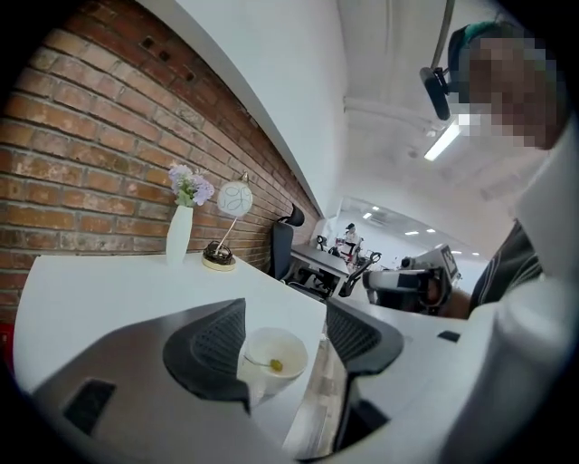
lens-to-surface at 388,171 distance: 2.60 m
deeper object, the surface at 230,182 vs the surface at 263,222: The surface at 263,222
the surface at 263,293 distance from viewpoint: 0.49 m
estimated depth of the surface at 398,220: 3.85 m
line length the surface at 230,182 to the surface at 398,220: 5.12 m
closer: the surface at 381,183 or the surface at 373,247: The surface at 381,183
